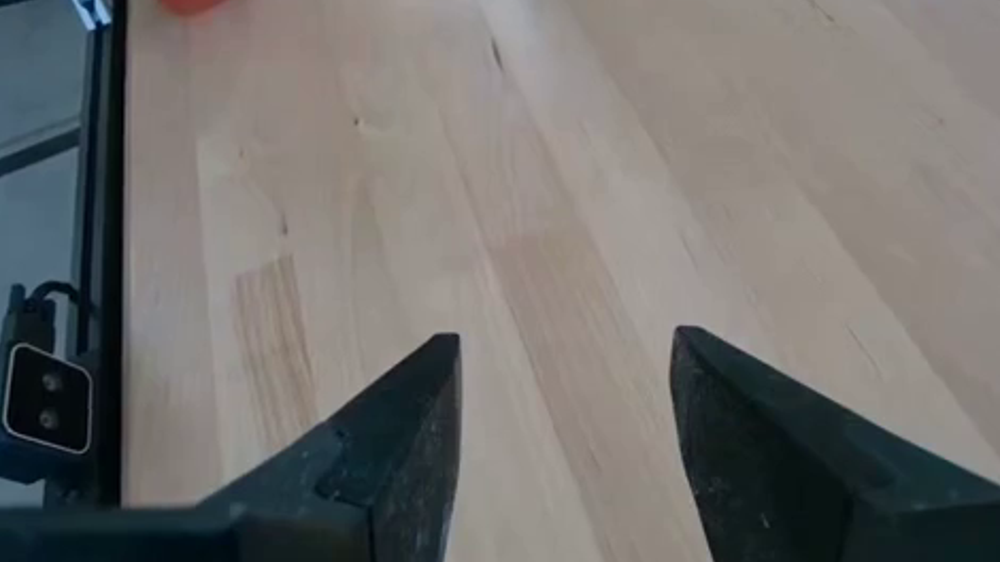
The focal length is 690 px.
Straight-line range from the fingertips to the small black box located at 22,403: 27.3 centimeters.
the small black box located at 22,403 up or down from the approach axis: Down.
